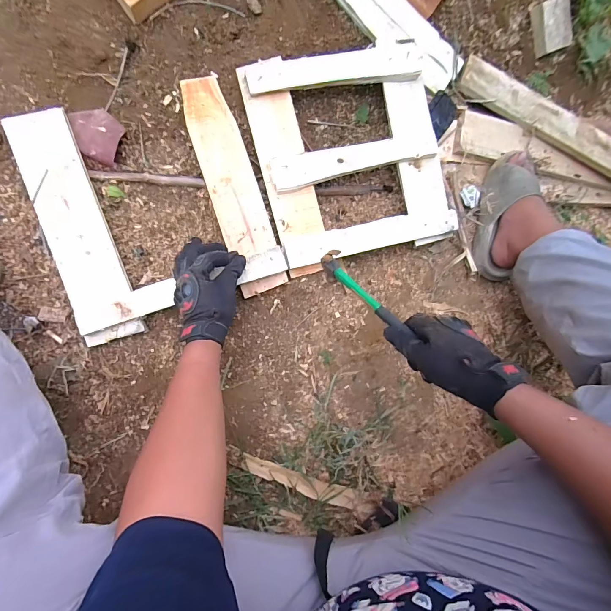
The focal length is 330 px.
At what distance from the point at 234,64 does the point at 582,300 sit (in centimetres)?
70.8

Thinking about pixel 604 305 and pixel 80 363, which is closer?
pixel 604 305

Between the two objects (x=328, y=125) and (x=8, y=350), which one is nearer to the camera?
(x=8, y=350)

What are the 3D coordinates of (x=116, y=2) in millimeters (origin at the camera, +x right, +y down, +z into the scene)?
(-324, -519, 566)

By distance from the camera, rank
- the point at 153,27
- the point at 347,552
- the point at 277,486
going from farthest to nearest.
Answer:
the point at 153,27, the point at 277,486, the point at 347,552

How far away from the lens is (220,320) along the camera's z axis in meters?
0.479

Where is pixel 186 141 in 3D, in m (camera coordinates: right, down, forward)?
(-0.223, -0.307, 0.617)

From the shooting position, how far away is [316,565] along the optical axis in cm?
38.4

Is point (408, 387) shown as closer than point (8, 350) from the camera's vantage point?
No

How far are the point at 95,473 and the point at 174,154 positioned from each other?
552 mm

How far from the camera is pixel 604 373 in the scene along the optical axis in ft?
1.306

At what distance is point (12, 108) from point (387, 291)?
29.06 inches

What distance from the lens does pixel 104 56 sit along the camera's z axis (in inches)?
22.43

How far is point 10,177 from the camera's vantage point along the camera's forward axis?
559 millimetres

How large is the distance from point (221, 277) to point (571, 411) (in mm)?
447

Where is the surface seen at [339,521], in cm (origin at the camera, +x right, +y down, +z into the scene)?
(5.4, 33.9, 51.9)

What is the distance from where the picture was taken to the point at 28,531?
0.294m

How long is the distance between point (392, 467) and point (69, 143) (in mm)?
765

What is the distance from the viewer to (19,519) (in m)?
0.298

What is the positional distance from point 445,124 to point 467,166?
0.348 ft

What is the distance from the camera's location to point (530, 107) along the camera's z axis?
76.0 centimetres

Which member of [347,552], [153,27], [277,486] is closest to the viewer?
[347,552]

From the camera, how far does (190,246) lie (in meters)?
0.525
